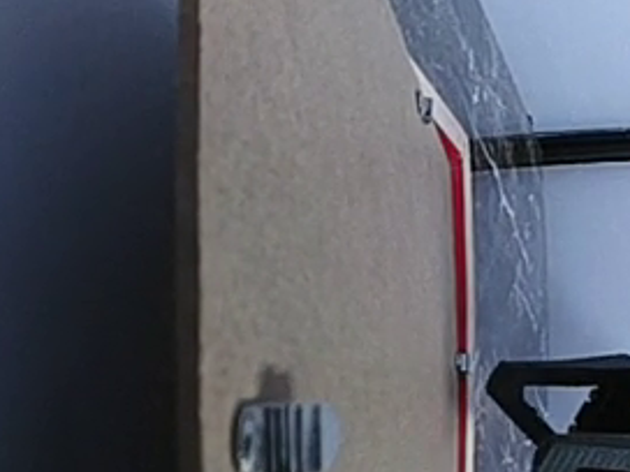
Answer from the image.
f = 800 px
The estimated distance from the surface at column 10, row 408 to the surface at column 614, row 271 is 86.8 cm.
The surface at column 10, row 408 sits 12.5 cm from the camera.
Of the surface at column 603, row 167 and the surface at column 552, row 468, the camera is farther from the surface at column 603, row 167.
The surface at column 614, row 271 appears at a camera distance of 89.3 cm.
The 3D distance between the surface at column 603, row 167 and the surface at column 480, row 299 comes to 52.6 cm.
